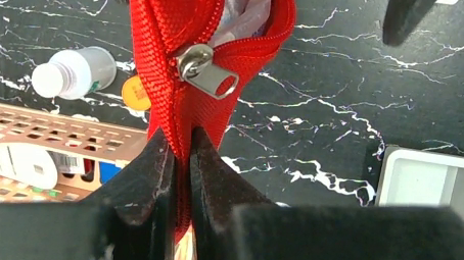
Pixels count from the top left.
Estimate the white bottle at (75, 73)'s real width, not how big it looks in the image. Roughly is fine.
roughly 4 centimeters

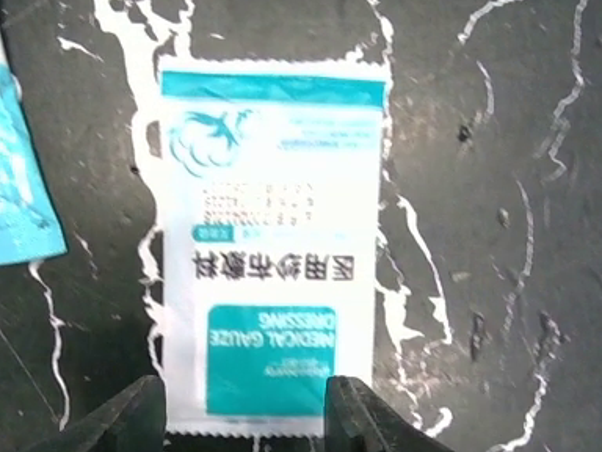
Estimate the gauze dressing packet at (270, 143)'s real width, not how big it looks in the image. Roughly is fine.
roughly 6 centimeters

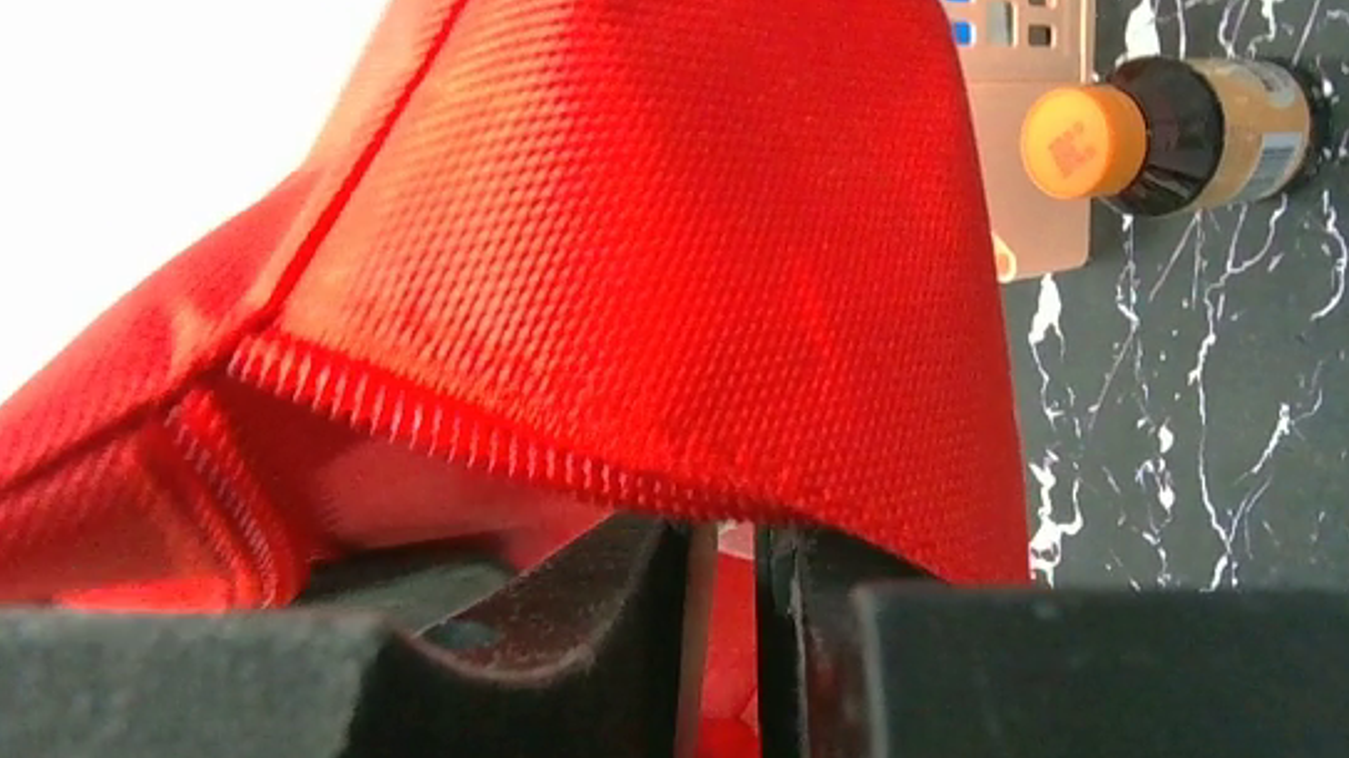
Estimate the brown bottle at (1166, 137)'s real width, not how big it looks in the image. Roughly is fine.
roughly 4 centimeters

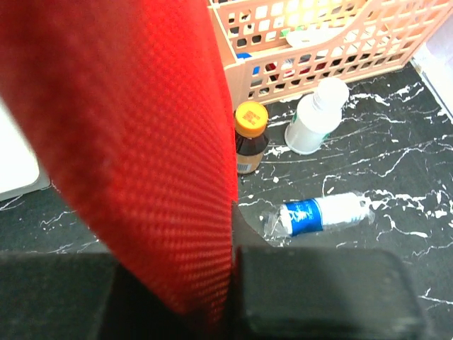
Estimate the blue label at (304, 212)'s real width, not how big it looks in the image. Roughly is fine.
roughly 3 centimeters

